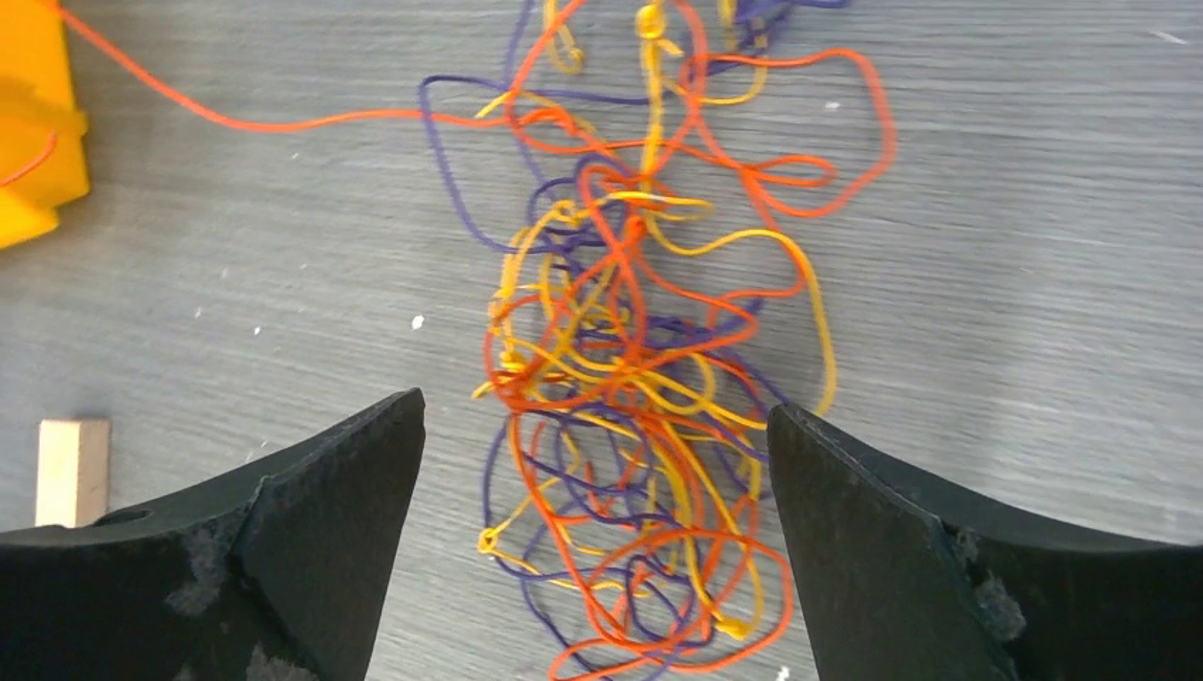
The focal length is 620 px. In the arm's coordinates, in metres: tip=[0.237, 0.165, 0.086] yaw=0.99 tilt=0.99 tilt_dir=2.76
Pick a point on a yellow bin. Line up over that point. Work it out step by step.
Yellow bin: at (43, 126)
Where the gripper would land: (651, 405)
Gap right in the picture ≈ -0.277 m
Gap up in the picture ≈ 0.123 m
Picture right, in the arm's axes = (cos(yaw), sin(yaw)) = (cos(0.99), sin(0.99)) = (0.549, 0.836)
Picture up, in the arm's axes = (-sin(yaw), cos(yaw)) = (-0.836, 0.549)
Move = gap right × picture right + gap up × picture up = -0.277 × (0.549, 0.836) + 0.123 × (-0.836, 0.549) = (-0.255, -0.164) m
Target = tip + move = (0.237, 0.165) + (-0.255, -0.164) = (-0.018, 0.001) m
Length of the move = √((-0.255)² + (-0.164)²) = 0.303 m
Lined up before moving (within 0.02 m)? 0.303 ≥ 0.02, so no
